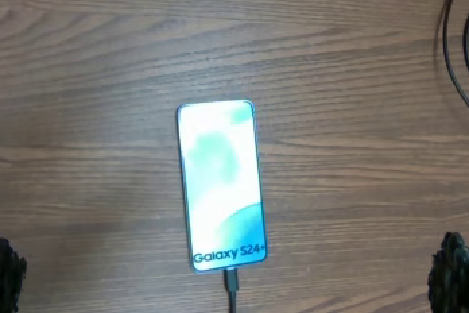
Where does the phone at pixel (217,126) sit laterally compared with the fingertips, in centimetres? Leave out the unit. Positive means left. +1.4
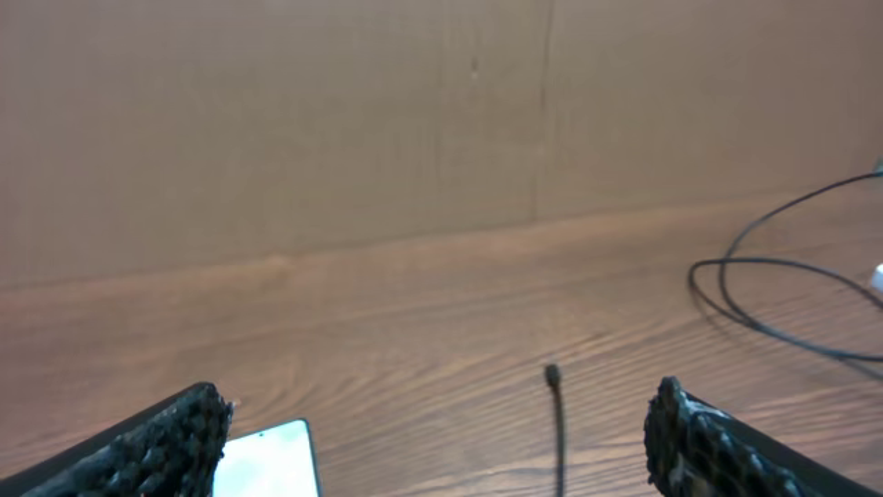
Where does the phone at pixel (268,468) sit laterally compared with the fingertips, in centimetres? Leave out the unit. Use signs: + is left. +13.3
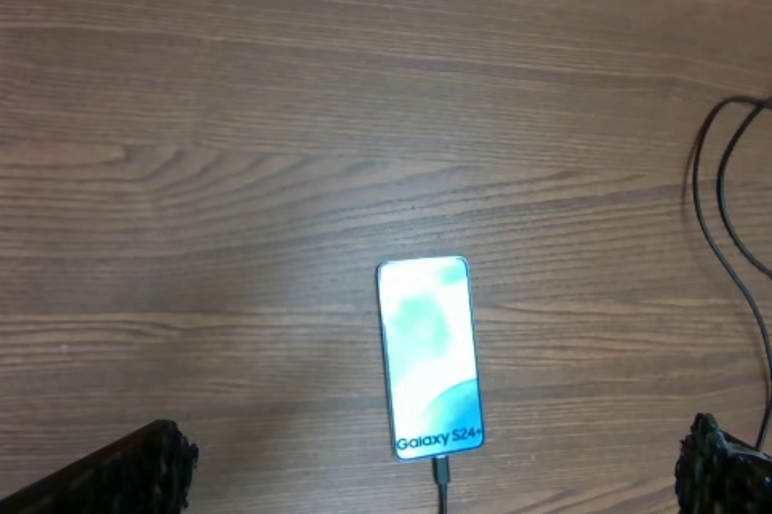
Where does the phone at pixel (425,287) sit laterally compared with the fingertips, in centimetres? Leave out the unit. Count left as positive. +1.4
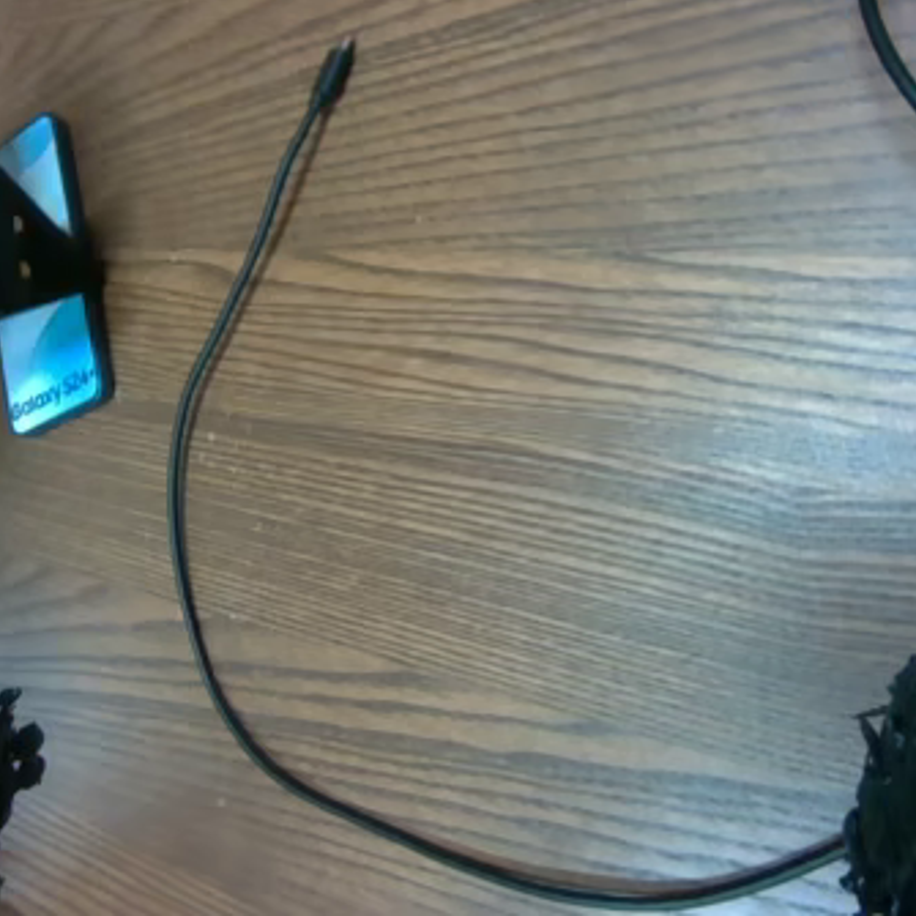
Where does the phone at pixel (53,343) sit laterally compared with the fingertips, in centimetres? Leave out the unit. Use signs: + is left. +19.7
